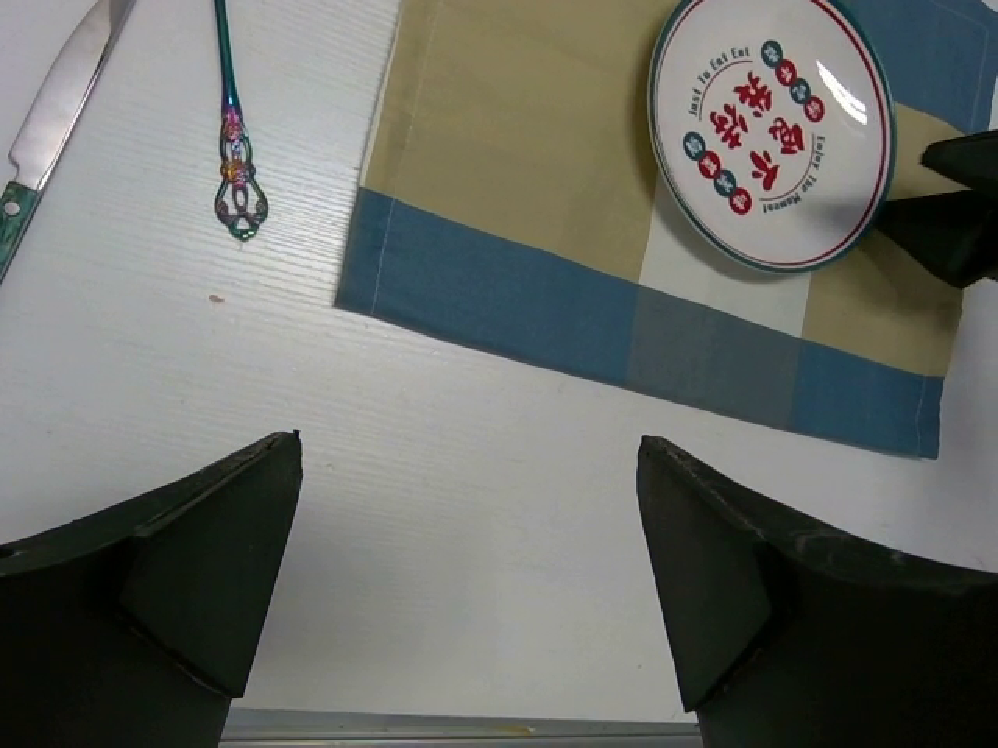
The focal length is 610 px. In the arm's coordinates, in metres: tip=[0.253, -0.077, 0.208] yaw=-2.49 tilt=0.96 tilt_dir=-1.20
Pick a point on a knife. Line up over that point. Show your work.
Knife: at (55, 125)
Going straight down, the gripper lands at: (345, 417)
Offset right in the picture ≈ -0.136 m
Offset up in the picture ≈ 0.139 m
Picture right, in the arm's axes = (cos(yaw), sin(yaw)) = (cos(-2.49), sin(-2.49)) = (-0.795, -0.606)
Picture up, in the arm's axes = (-sin(yaw), cos(yaw)) = (0.606, -0.795)
Move = offset right × picture right + offset up × picture up = -0.136 × (-0.795, -0.606) + 0.139 × (0.606, -0.795) = (0.192, -0.028) m
New position = tip + move = (0.253, -0.077) + (0.192, -0.028) = (0.445, -0.105) m
Distance to move = √(0.192² + (-0.028)²) = 0.194 m
Lined up before the move (within 0.02 m)? 0.194 ≥ 0.02, so no
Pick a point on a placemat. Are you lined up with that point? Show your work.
Placemat: at (624, 234)
Going straight down, the gripper lands at: (345, 417)
Offset right in the picture ≈ 0.170 m
Offset up in the picture ≈ 0.113 m
Picture right, in the arm's axes = (cos(yaw), sin(yaw)) = (cos(-2.49), sin(-2.49)) = (-0.795, -0.606)
Picture up, in the arm's axes = (-sin(yaw), cos(yaw)) = (0.606, -0.795)
Move = offset right × picture right + offset up × picture up = 0.170 × (-0.795, -0.606) + 0.113 × (0.606, -0.795) = (-0.067, -0.193) m
New position = tip + move = (0.253, -0.077) + (-0.067, -0.193) = (0.186, -0.270) m
Distance to move = √((-0.067)² + (-0.193)²) = 0.204 m
Lined up (within 0.02 m)? 0.204 ≥ 0.02, so no
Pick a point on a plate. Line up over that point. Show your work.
Plate: at (769, 128)
Going straight down, the gripper lands at: (345, 417)
Offset right in the picture ≈ 0.282 m
Offset up in the picture ≈ 0.196 m
Picture right, in the arm's axes = (cos(yaw), sin(yaw)) = (cos(-2.49), sin(-2.49)) = (-0.795, -0.606)
Picture up, in the arm's axes = (-sin(yaw), cos(yaw)) = (0.606, -0.795)
Move = offset right × picture right + offset up × picture up = 0.282 × (-0.795, -0.606) + 0.196 × (0.606, -0.795) = (-0.105, -0.327) m
New position = tip + move = (0.253, -0.077) + (-0.105, -0.327) = (0.148, -0.404) m
Distance to move = √((-0.105)² + (-0.327)²) = 0.343 m
Lined up before the move (within 0.02 m)? 0.343 ≥ 0.02, so no
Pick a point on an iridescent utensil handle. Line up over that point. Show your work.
Iridescent utensil handle: at (231, 148)
Going straight down, the gripper lands at: (345, 417)
Offset right in the picture ≈ -0.059 m
Offset up in the picture ≈ 0.138 m
Picture right, in the arm's axes = (cos(yaw), sin(yaw)) = (cos(-2.49), sin(-2.49)) = (-0.795, -0.606)
Picture up, in the arm's axes = (-sin(yaw), cos(yaw)) = (0.606, -0.795)
Move = offset right × picture right + offset up × picture up = -0.059 × (-0.795, -0.606) + 0.138 × (0.606, -0.795) = (0.131, -0.074) m
New position = tip + move = (0.253, -0.077) + (0.131, -0.074) = (0.384, -0.151) m
Distance to move = √(0.131² + (-0.074)²) = 0.150 m
Lined up before the move (within 0.02 m)? 0.150 ≥ 0.02, so no
